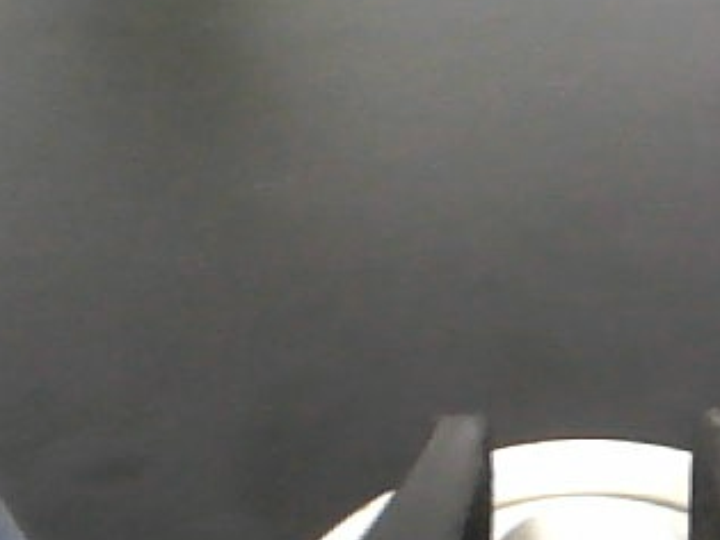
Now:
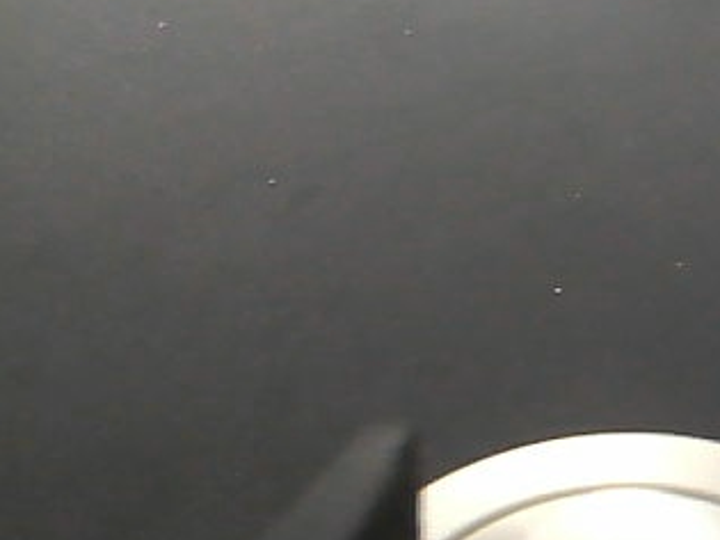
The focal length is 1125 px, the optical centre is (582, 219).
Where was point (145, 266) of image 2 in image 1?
[596, 246]
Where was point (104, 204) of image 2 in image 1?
[559, 205]
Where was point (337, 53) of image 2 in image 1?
[682, 113]
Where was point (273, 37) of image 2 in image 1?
[636, 96]
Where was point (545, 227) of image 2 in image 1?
out of view
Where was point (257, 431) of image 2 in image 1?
[686, 346]
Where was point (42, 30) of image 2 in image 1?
[477, 76]
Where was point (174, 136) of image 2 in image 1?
[589, 163]
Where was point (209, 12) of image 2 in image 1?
[587, 72]
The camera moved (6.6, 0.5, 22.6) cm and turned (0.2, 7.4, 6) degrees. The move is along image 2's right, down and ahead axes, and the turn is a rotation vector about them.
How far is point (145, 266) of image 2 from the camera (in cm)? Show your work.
Match in image 1: (596, 246)
Lens distortion: small
Corrected for the turn = (596, 246) rotated by (-0.2, -7.4, -6) degrees = (453, 256)
Parallax in x = 453 - 145 = 308 px
Pixels from centre = 453 - 582 = -129 px
Depth = (focal length * move right - pixels from centre * move ahead) / parallax = (1125 * 6.6 - (-129) * 22.6) / 308 = (7425 - (-2915.4)) / 308 = 10340.4 / 308 = 33.6 cm
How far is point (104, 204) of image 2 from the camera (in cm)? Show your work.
Match in image 1: (559, 205)
Lens distortion: small
Corrected for the turn = (559, 205) rotated by (-0.2, -7.4, -6) degrees = (412, 219)
Parallax in x = 412 - 104 = 308 px
Pixels from centre = 412 - 582 = -170 px
Depth = (focal length * move right - pixels from centre * move ahead) / parallax = (1125 * 6.6 - (-170) * 22.6) / 308 = (7425 - (-3842)) / 308 = 11267 / 308 = 36.6 cm
